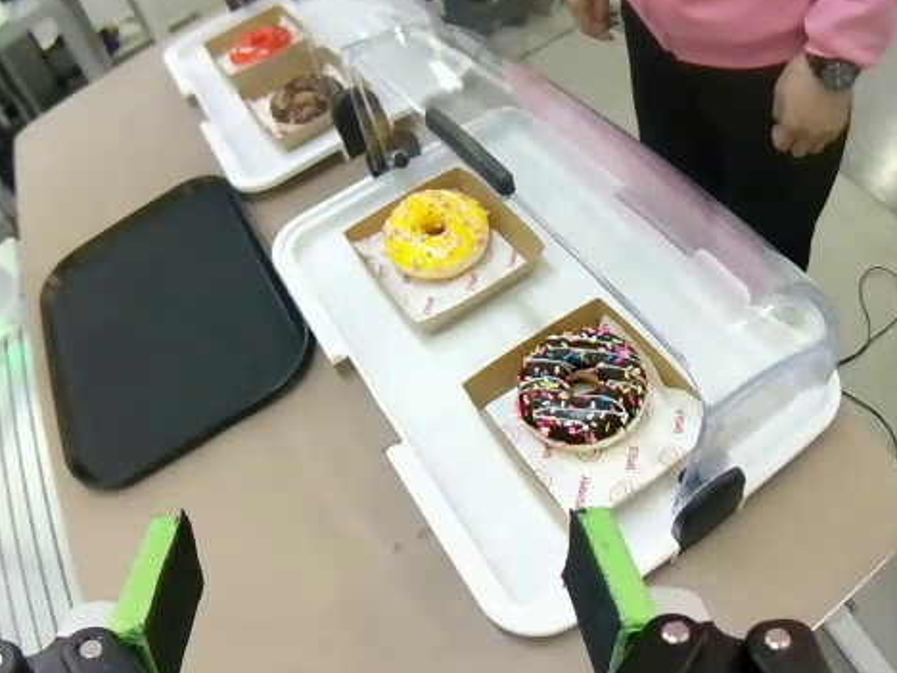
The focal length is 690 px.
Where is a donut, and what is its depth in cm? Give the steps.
Location: (436, 234)
Edges: (384, 234), (489, 234)
Size in pixels = 489 - 384 = 105 px
Physical size ~ 9.3 cm
Distance = focal length * physical size / size in pixels = 690 * 9.3 / 105 = 61.1 cm
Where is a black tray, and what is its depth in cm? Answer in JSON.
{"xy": [177, 332], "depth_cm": 65.7}
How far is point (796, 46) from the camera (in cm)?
69.4
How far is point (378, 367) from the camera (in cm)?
56.9
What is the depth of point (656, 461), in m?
0.46
